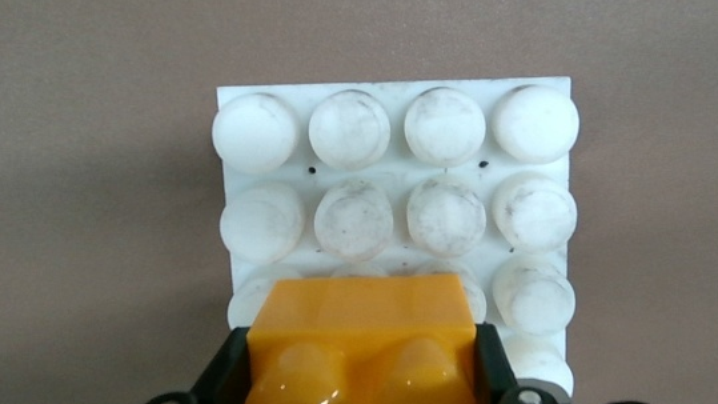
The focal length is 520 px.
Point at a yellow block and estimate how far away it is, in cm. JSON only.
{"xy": [355, 354], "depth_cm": 13.8}
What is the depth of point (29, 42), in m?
0.185
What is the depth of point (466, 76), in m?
0.191
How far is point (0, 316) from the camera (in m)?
0.199
